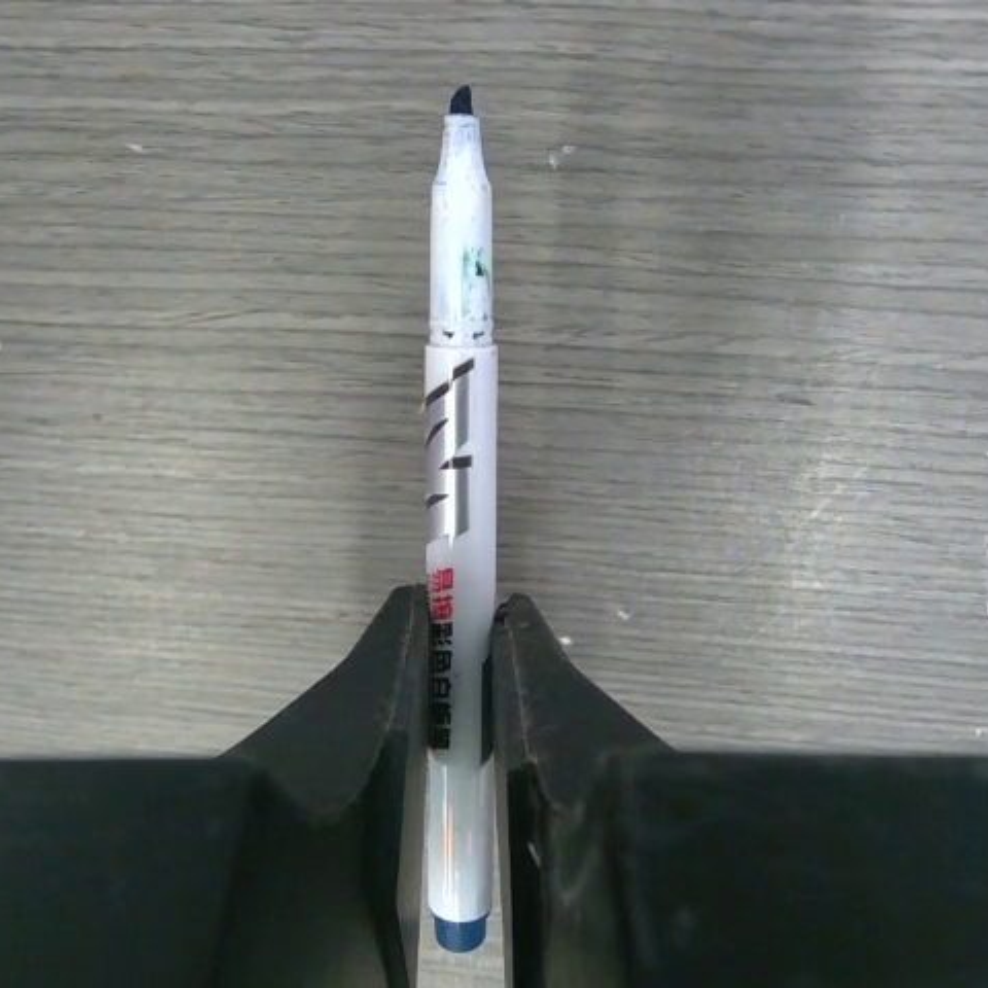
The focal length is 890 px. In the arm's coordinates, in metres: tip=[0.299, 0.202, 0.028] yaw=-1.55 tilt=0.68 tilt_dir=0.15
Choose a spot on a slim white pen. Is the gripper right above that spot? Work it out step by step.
Slim white pen: pixel (460, 402)
Where the gripper would land: (470, 583)
Offset right in the picture ≈ 0.002 m
Offset up in the picture ≈ 0.037 m
Picture right, in the arm's axes = (cos(yaw), sin(yaw)) = (cos(-1.55), sin(-1.55)) = (0.021, -1.000)
Picture up, in the arm's axes = (-sin(yaw), cos(yaw)) = (1.000, 0.021)
Move = offset right * picture right + offset up * picture up = 0.002 * (0.021, -1.000) + 0.037 * (1.000, 0.021) = (0.037, -0.001) m
New position = tip + move = (0.299, 0.202) + (0.037, -0.001) = (0.336, 0.201) m
Length of the move = sqrt(0.037^2 + (-0.001)^2) = 0.037 m
Lined up (within 0.02 m)? 0.037 >= 0.02, so no
